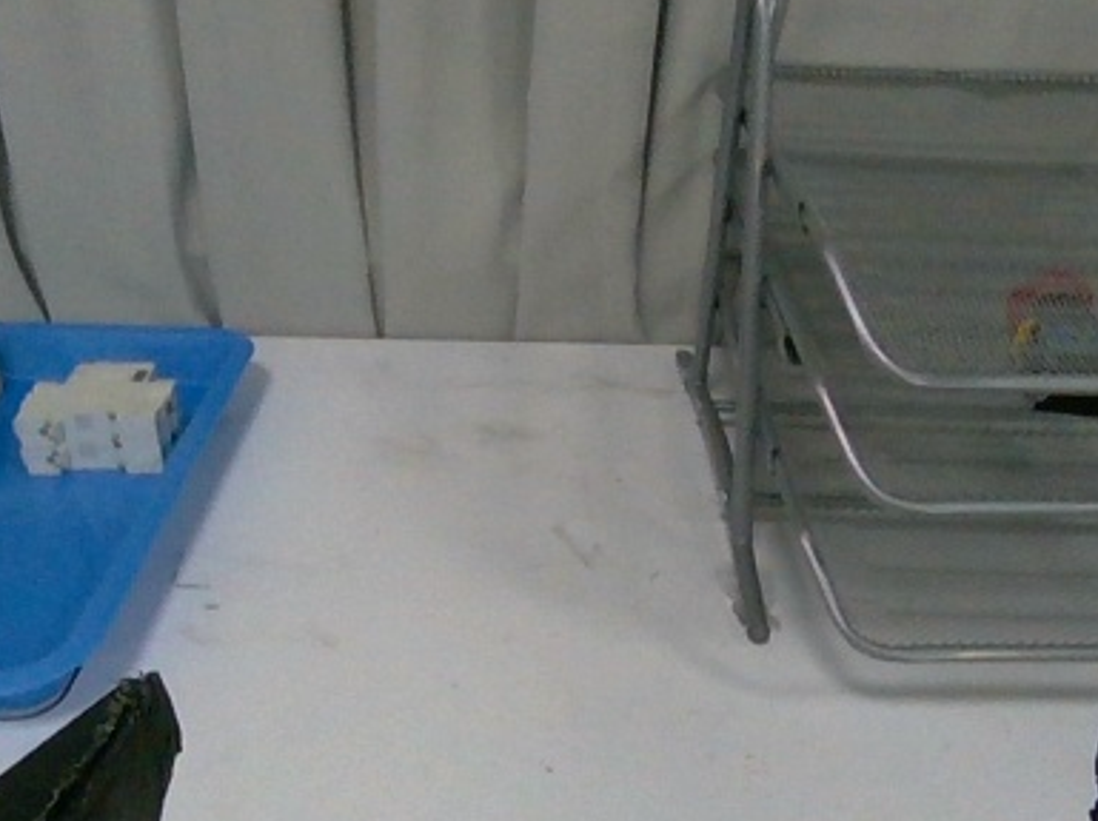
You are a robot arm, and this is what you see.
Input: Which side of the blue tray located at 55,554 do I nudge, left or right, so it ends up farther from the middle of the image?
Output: right
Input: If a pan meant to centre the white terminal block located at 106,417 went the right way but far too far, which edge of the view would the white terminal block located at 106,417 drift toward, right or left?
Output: right
